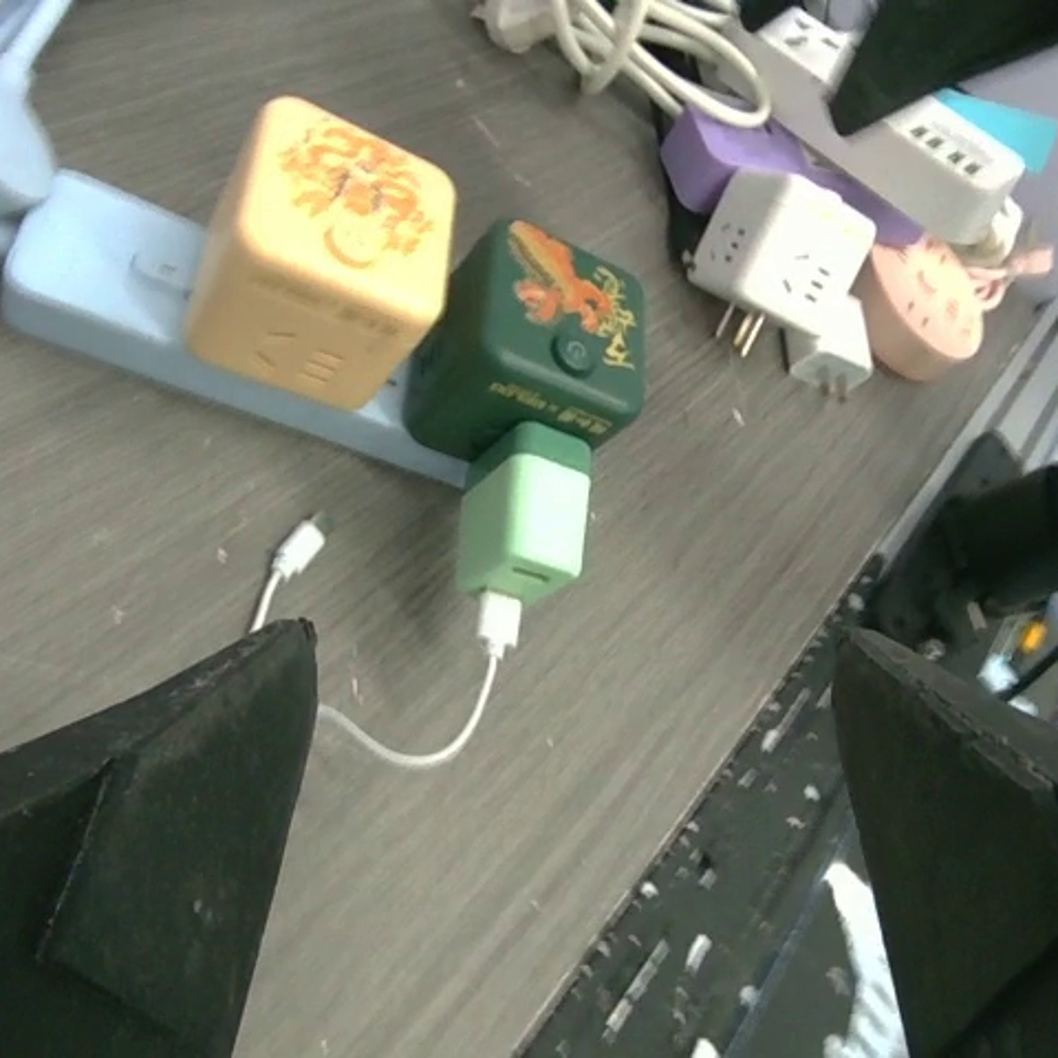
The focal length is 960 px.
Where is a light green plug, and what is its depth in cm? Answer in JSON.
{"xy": [527, 479], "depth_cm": 27.4}
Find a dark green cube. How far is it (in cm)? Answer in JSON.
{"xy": [532, 351], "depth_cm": 26.8}
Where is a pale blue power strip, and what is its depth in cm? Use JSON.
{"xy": [104, 252], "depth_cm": 26.6}
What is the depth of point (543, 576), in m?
0.280
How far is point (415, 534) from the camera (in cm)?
32.7
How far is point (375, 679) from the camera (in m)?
0.301
